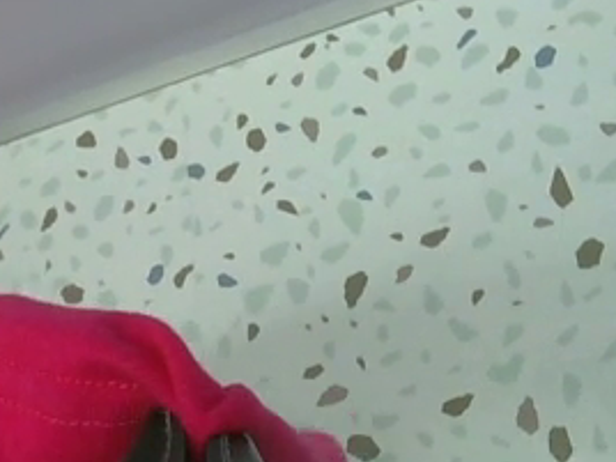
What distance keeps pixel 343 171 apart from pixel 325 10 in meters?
0.127

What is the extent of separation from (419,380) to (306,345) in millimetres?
77

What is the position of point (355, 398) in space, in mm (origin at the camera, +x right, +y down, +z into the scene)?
(28, 104, 558)

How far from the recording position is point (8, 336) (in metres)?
0.147

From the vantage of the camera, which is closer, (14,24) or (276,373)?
(276,373)

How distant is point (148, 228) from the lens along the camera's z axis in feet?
2.155

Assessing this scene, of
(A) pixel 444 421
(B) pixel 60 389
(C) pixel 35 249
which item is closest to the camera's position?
(B) pixel 60 389

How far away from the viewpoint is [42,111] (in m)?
0.731

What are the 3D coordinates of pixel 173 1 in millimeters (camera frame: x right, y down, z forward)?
(-97, -163, 657)

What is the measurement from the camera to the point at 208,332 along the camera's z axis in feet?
1.999

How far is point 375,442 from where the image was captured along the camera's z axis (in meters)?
0.544

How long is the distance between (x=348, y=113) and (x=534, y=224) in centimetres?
15.1

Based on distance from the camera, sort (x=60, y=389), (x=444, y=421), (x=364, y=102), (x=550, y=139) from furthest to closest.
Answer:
(x=364, y=102) → (x=550, y=139) → (x=444, y=421) → (x=60, y=389)

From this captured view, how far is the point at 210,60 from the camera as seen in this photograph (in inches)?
27.18

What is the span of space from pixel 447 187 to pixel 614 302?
124 mm

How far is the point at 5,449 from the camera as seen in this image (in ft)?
0.461

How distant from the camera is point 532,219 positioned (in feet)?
1.847

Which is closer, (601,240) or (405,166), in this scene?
(601,240)

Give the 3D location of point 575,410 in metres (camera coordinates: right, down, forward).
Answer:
(0.148, 0.100, 0.514)

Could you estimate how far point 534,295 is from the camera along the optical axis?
0.546 meters

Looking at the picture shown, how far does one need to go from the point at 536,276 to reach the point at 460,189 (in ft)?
0.246

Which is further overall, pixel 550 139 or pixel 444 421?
pixel 550 139

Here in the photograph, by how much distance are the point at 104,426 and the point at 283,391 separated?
444 mm
